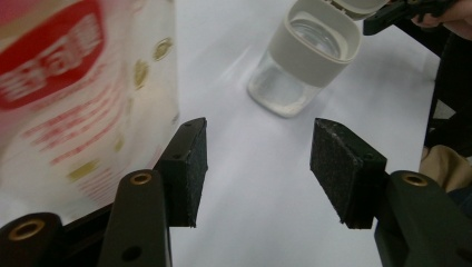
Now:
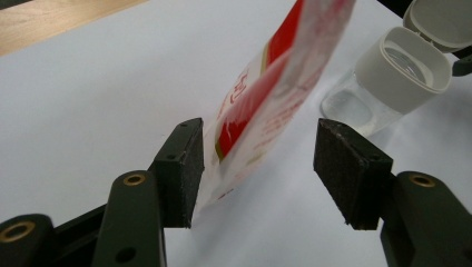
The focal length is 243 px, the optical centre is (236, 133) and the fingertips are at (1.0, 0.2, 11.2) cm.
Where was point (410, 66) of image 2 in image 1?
[326, 35]
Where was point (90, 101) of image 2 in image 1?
out of view
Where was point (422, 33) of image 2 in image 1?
[333, 2]
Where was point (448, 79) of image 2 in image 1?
[356, 47]
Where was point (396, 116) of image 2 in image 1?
[316, 90]
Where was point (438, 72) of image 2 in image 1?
[350, 40]
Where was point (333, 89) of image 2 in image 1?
[257, 68]
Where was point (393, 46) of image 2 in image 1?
[306, 16]
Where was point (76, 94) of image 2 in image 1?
out of view
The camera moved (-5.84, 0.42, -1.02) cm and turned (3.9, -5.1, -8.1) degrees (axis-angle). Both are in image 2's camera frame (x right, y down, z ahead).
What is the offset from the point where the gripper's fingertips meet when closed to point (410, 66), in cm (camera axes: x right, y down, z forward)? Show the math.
Match in image 1: (326, 35)
Lens distortion: small
Corrected for the turn = (326, 35) rotated by (-3.9, 5.1, 8.1) degrees = (361, 65)
Parallax in x = 361 - 410 = -49 px
Pixels from centre = 361 - 236 = 125 px
Depth = (focal length * move right - pixels from centre * move ahead) / parallax = (243 * (-5.84) - 125 * (-1.02)) / (-49) = (-1419.12 - (-127.5)) / (-49) = -1291.62 / (-49) = 26.4 cm
Right of the camera ~ 19.2 cm
Down from the camera ~ -7.4 cm
Offset = (right, down, depth) - fingertips = (19.2, -7.4, 26.4) - (1.0, 0.2, 11.2) = (18.2, -7.6, 15.2) cm
Between the fingers? no
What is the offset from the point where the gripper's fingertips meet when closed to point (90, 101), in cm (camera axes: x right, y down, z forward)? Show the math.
Match in image 1: out of view, so can't triangulate
Depth by eye ~ 23.0 cm
Right of the camera = (x - centre x) * depth / focal length = (90 - 236) * 23.0 / 243 = -13.8 cm
Down from the camera = (y - centre y) * depth / focal length = (101 - 133) * 23.0 / 243 = -3.0 cm
Offset = (right, down, depth) - fingertips = (-13.8, -3.0, 23.0) - (1.0, 0.2, 11.2) = (-14.8, -3.2, 11.8) cm
Between the fingers? no
